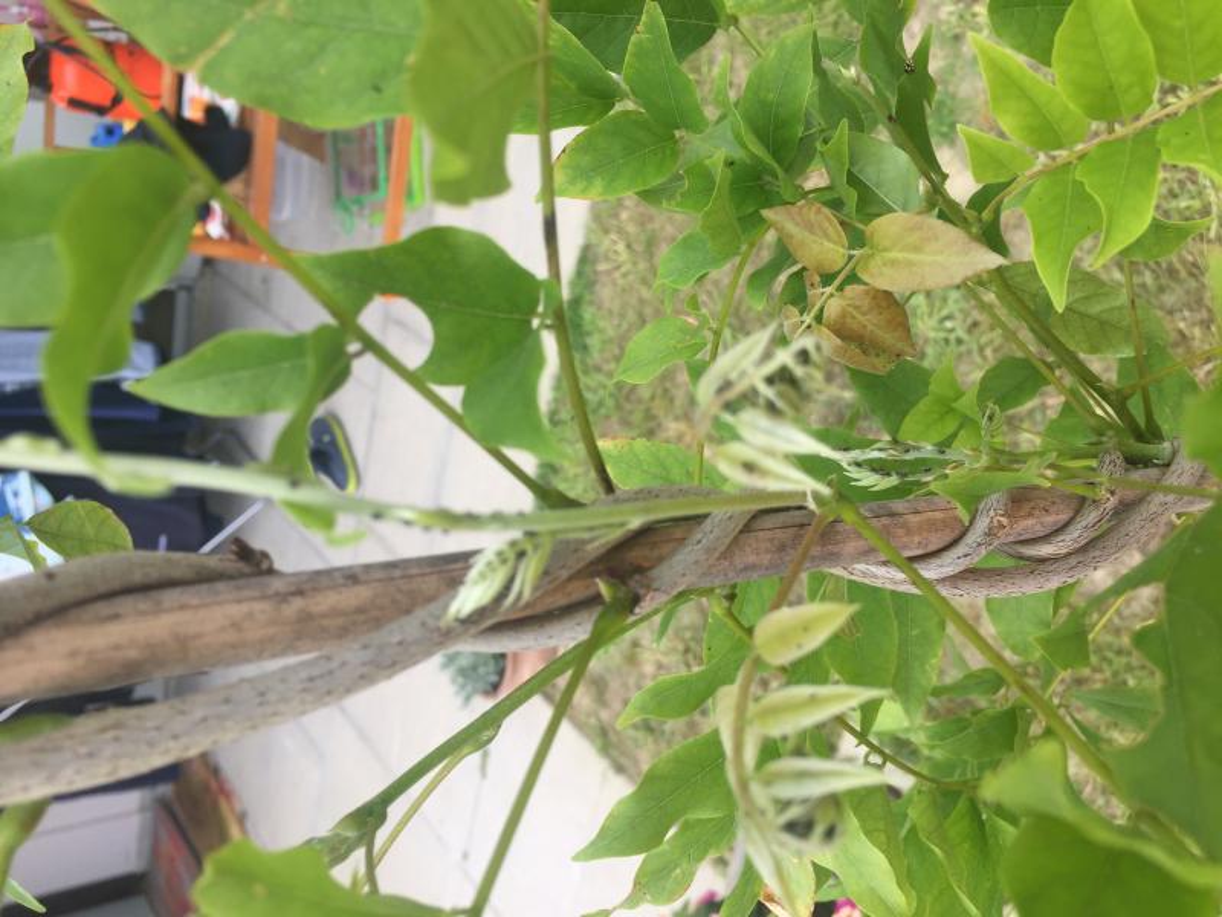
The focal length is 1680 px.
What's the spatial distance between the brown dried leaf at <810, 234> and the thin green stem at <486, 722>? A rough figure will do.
About 191 millimetres.
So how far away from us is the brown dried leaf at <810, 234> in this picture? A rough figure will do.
About 555 millimetres.
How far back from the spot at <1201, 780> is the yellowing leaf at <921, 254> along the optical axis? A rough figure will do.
About 126 millimetres.
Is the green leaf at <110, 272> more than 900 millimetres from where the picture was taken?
No.
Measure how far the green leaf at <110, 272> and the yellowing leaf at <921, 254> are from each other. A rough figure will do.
About 259 millimetres.
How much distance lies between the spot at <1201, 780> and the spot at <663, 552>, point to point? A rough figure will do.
About 157 millimetres.
